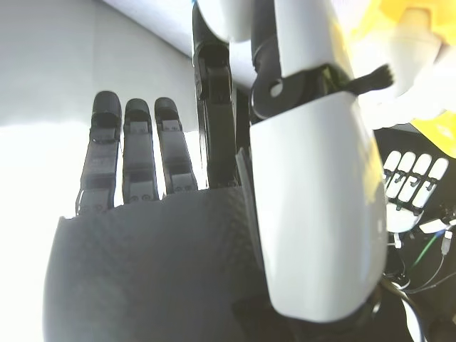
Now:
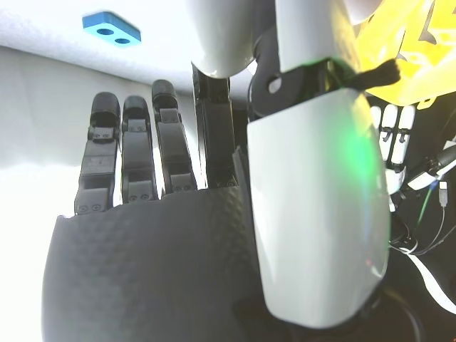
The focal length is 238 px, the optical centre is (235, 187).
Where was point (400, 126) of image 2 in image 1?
[430, 175]
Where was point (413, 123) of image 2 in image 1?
[443, 175]
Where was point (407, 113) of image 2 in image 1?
[440, 164]
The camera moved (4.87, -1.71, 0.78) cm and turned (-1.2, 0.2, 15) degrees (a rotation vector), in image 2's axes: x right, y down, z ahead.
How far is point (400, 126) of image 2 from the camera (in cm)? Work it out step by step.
In image 1: (430, 175)
Lens distortion: too large to triangulate
Estimated depth ≈ 48.8 cm
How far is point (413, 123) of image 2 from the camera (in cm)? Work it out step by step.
In image 1: (443, 175)
Lens distortion: too large to triangulate
Estimated depth ≈ 47.8 cm
